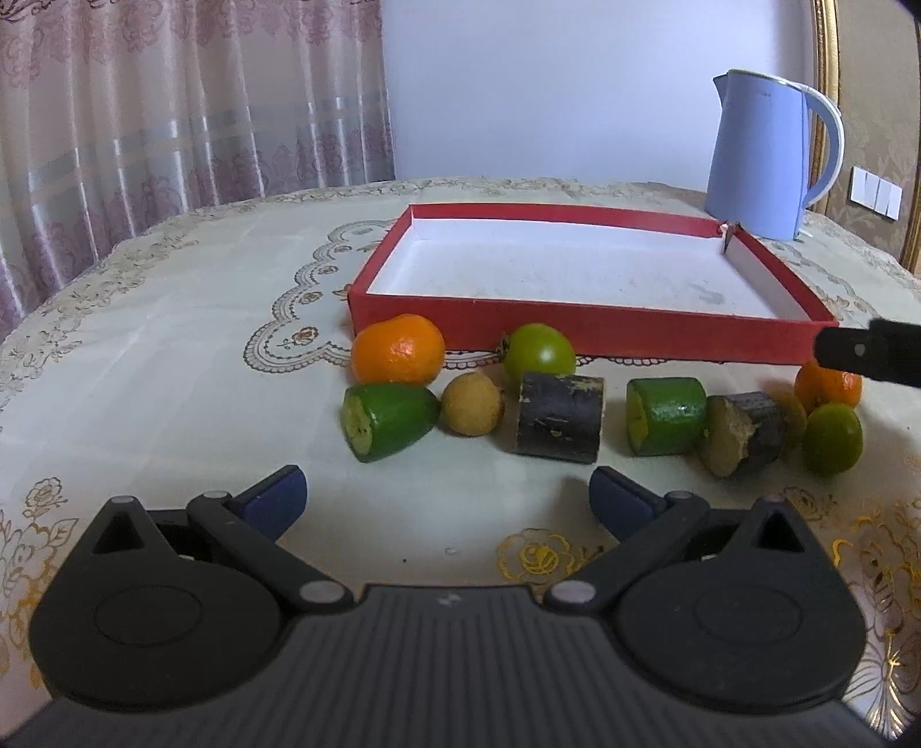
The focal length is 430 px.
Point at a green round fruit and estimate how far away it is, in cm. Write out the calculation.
Pixel: (540, 355)
Opposite edges: (502, 362), (570, 343)
Span in pixels = √((570 − 502)² + (362 − 343)²) = 71 px
True span ≈ 3.3 cm
Depth = focal length × true span / span in pixels = 430 × 3.3 / 71 = 20.0 cm
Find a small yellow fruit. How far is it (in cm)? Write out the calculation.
Pixel: (471, 404)
Opposite edges: (472, 372), (472, 437)
Span in pixels = 437 − 372 = 65 px
True span ≈ 2.7 cm
Depth = focal length × true span / span in pixels = 430 × 2.7 / 65 = 17.9 cm
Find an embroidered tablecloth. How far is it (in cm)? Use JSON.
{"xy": [173, 323], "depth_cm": 28.2}
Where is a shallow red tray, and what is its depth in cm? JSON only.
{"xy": [593, 331], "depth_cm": 21.4}
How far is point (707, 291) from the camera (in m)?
0.291
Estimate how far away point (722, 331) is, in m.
0.204
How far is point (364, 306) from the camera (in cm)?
22.4
